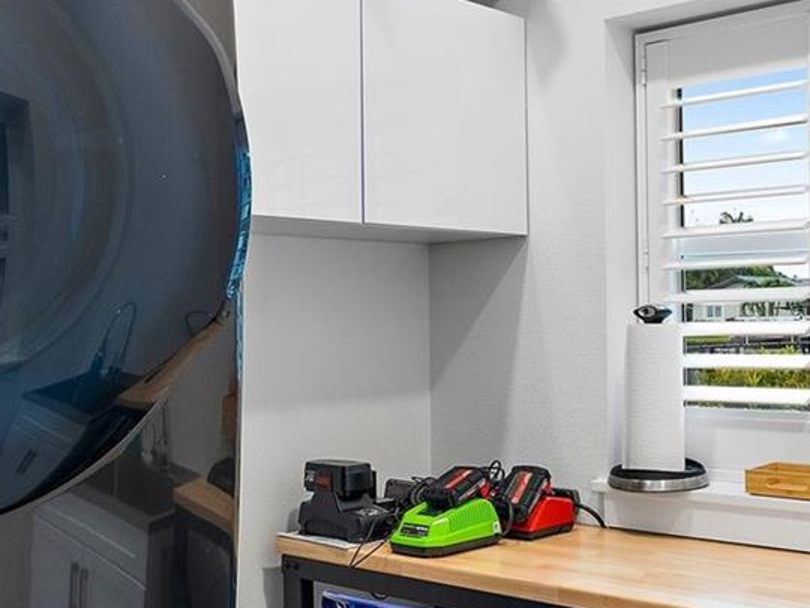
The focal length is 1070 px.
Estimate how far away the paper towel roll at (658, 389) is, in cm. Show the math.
Endpoints: (651, 308), (646, 471)
Real size ≈ 34.6 cm
Apparent size = √((651 − 646)² + (471 − 308)²) = 163 px
Distance from the camera = focal length × real size / apparent size = 1070 × 34.6 / 163 = 227.1 cm
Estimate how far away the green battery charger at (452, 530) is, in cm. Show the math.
Endpoints: (388, 536), (502, 525)
Real size ≈ 22.2 cm
Apparent size = √((502 − 388)² + (536 − 525)²) = 115 px
Distance from the camera = focal length × real size / apparent size = 1070 × 22.2 / 115 = 206.6 cm
